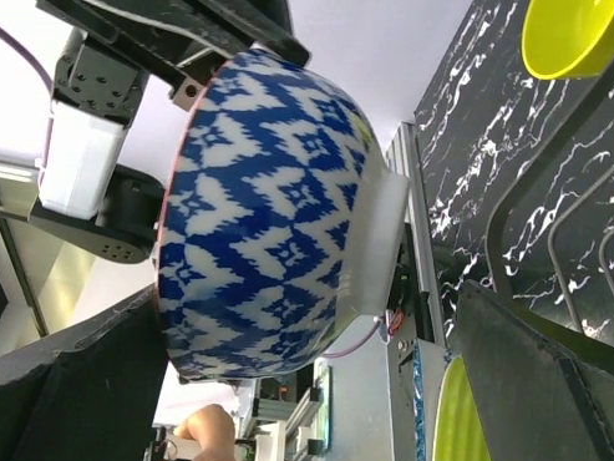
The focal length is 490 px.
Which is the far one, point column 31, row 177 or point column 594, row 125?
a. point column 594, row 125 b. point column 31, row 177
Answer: b
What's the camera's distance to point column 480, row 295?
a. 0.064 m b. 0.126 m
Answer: b
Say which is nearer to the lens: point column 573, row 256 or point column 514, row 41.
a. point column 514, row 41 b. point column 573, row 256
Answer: b
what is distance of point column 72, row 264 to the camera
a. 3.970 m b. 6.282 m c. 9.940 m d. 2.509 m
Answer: a
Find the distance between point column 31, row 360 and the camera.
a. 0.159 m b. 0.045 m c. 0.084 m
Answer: c
